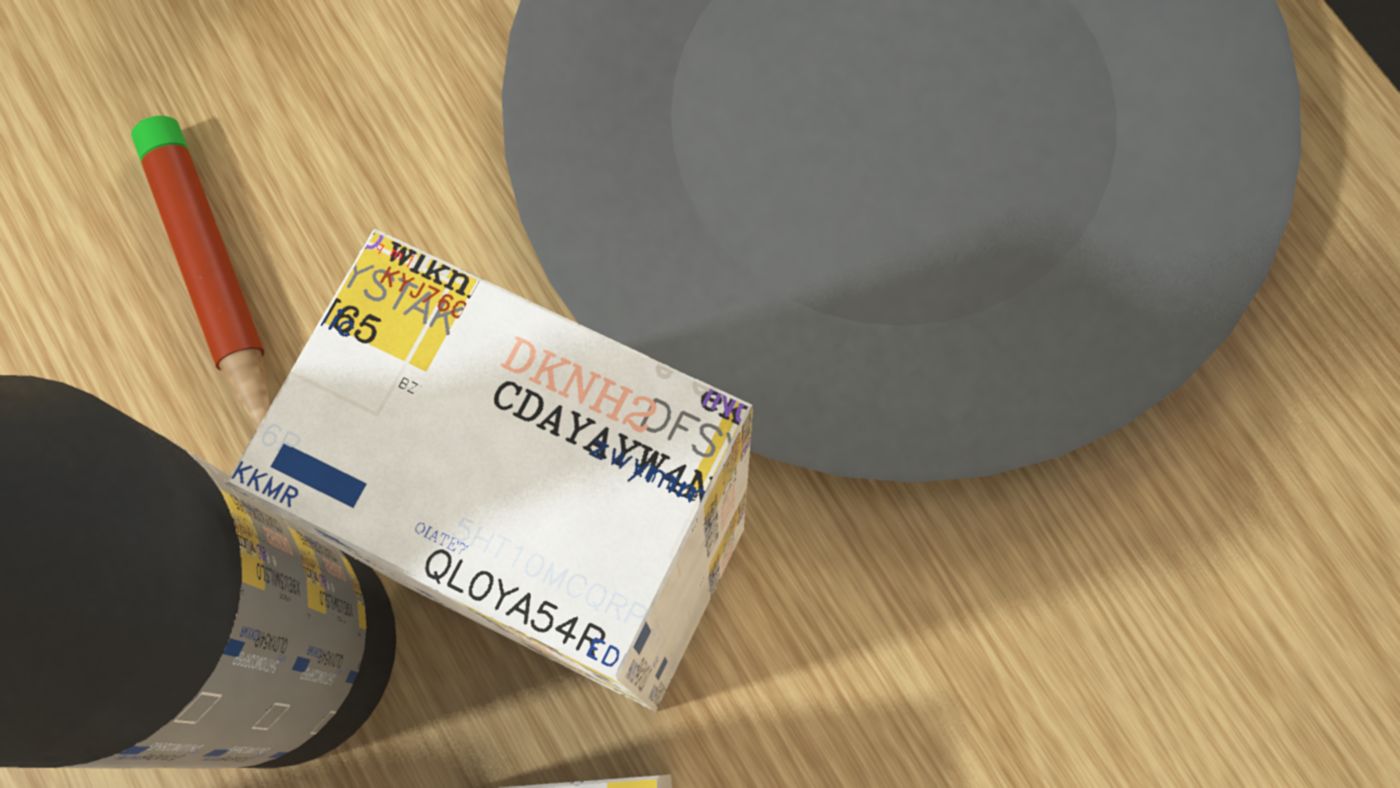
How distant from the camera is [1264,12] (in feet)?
1.583

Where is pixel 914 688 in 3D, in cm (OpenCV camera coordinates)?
(6.8, 9.3, 44.6)

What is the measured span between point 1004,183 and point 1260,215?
0.083 m

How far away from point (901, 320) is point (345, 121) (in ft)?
0.679

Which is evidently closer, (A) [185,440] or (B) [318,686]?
(B) [318,686]

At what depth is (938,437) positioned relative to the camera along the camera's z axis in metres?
0.450

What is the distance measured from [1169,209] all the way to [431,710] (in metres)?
0.292

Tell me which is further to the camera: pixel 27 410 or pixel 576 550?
pixel 576 550

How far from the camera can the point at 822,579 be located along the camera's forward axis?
45.6 cm

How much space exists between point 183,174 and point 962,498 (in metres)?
0.283

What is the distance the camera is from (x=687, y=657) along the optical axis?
45.0cm

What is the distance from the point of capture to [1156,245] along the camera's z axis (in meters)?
0.471

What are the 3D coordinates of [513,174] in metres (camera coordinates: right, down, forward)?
(-0.062, -0.073, 0.471)

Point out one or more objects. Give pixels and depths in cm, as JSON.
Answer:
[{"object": "box", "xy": [508, 466], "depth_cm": 29.9}]

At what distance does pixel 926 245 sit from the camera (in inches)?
18.89

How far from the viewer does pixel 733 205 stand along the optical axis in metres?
0.485

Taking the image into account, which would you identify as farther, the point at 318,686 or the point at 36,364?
the point at 36,364

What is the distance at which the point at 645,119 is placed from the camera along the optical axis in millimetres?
491
